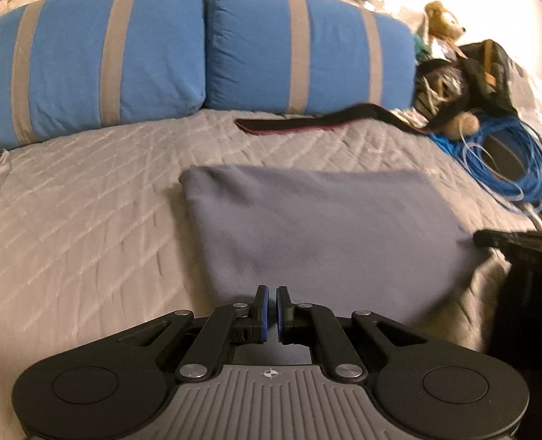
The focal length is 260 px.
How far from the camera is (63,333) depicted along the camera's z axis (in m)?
0.148

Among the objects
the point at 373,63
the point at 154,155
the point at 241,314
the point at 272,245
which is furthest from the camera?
the point at 373,63

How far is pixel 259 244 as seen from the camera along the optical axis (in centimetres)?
21.4

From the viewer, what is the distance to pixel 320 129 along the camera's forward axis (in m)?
0.525

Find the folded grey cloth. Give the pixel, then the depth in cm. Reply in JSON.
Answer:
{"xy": [325, 235], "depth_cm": 22.8}

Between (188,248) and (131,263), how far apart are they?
0.057 m

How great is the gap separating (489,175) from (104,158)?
862 millimetres

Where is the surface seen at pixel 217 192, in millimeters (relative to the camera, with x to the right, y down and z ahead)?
(-53, -27, 254)

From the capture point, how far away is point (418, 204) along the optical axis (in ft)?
0.911

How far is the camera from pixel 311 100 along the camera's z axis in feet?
1.822

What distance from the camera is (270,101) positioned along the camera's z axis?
53.3 centimetres

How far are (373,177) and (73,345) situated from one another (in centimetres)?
35.1

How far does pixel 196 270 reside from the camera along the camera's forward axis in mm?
219

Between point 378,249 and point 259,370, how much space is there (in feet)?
0.626

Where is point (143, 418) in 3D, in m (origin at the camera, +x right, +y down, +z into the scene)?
(-0.027, 0.041, 0.039)

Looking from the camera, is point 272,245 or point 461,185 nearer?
point 272,245

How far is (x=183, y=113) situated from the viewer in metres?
0.480

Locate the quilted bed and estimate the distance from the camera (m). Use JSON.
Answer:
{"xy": [78, 224], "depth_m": 0.240}

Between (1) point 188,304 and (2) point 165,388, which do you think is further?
(1) point 188,304
